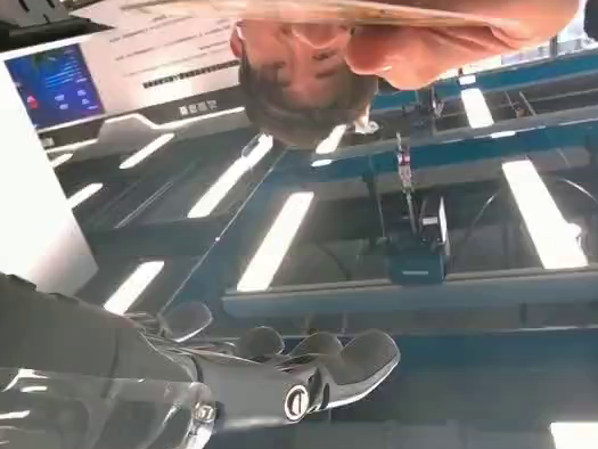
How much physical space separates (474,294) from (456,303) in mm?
103

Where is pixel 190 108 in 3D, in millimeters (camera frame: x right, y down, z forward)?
(-1570, -1674, 7056)

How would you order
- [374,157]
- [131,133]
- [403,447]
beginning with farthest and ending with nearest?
[131,133]
[374,157]
[403,447]

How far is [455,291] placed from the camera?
100.06 inches

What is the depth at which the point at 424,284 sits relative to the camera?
2.51 metres

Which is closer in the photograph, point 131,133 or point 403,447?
point 403,447

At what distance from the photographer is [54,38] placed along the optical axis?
123.1cm

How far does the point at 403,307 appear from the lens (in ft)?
8.67

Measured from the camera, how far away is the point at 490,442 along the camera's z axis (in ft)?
6.78

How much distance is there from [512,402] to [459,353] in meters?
0.29

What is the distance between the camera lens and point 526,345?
87.63 inches

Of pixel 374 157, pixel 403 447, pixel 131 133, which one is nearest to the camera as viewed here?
pixel 403 447

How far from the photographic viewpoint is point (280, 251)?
10.543ft

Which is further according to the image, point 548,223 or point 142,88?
point 142,88

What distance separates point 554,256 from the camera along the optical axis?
8.590 ft

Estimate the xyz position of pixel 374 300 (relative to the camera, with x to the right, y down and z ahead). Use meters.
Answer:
(0.398, 0.405, 2.660)

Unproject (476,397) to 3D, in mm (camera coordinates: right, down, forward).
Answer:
(816, 796, 2306)

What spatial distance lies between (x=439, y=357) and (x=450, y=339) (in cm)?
11.8

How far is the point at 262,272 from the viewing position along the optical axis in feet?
9.83

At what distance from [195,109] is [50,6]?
19.344 ft

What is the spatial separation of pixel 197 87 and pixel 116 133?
137.0 cm
